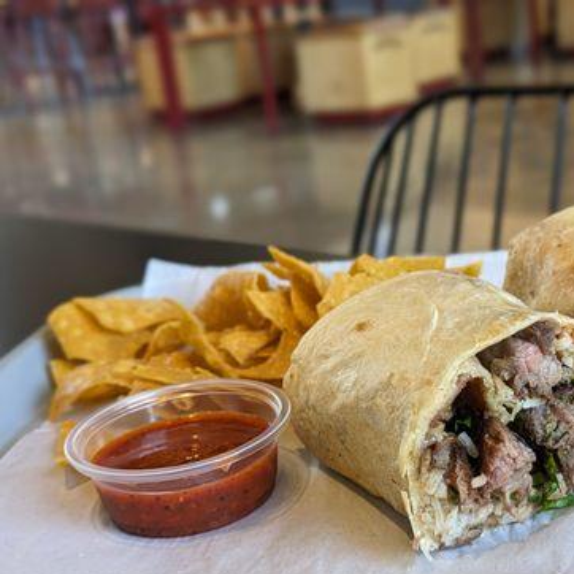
[INFO] the plastic salsa cup at (189, 455) span: 0.066 metres.
[INFO] the plastic salsa cup at (189, 455) vs the tortilla chip at (129, 313) farther: The tortilla chip.
[INFO] distance camera to the flour tortilla wrap at (452, 405): 0.409 metres.
